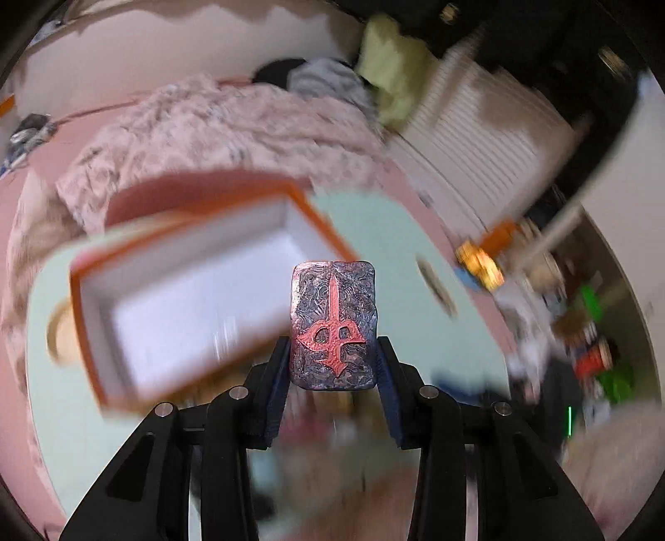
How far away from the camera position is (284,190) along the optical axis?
255mm

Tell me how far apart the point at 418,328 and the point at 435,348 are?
3.4 cm

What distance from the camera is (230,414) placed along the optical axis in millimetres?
65

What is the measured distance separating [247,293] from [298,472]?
17.7 centimetres

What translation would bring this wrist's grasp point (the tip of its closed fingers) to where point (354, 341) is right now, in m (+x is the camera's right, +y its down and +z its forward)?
(0.011, -0.008, -0.023)

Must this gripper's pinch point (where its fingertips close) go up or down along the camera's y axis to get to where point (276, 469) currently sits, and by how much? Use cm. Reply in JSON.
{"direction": "down", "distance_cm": 12.4}

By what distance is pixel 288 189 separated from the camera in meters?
0.258

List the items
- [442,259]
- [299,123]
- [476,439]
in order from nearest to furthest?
[476,439]
[442,259]
[299,123]

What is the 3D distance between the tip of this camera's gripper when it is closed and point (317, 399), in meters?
0.093

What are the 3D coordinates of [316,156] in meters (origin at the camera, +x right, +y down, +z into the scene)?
(-0.043, -0.371, 0.713)

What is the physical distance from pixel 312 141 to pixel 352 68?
58.8cm

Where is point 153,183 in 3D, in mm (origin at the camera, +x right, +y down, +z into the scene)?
(-257, -139, 289)

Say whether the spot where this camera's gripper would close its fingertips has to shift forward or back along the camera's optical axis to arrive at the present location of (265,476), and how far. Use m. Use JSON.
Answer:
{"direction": "forward", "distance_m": 0.030}

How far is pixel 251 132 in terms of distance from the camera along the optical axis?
0.637 meters

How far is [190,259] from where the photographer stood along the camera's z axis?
240 millimetres

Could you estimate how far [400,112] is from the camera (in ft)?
2.638

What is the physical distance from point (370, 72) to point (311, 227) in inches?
37.22

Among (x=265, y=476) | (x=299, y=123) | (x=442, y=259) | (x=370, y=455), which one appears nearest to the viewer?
(x=265, y=476)

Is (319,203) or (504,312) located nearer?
(319,203)

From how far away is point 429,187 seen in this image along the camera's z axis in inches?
33.38

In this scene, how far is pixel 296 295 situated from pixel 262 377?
0.042 metres

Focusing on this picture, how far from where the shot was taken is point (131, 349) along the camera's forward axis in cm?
17.7

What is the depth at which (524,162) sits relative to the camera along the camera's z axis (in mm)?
521

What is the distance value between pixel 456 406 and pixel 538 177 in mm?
776

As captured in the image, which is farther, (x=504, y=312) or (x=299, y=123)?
(x=299, y=123)

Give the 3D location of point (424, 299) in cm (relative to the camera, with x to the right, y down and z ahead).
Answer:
(12.3, 2.7, 31.9)
